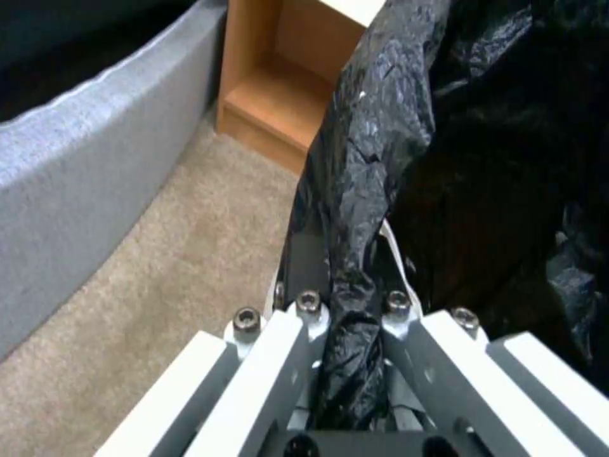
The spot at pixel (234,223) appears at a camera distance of 571 millimeters.
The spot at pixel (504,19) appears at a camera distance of 154 millimeters.
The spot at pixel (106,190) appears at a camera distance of 399 millimeters.
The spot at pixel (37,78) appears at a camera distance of 313 millimeters.
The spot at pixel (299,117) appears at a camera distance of 720 millimeters.
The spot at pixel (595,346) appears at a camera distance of 199 millimeters.
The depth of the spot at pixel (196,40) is 531 millimeters.
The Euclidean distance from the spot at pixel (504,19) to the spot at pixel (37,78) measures 405 millimeters.
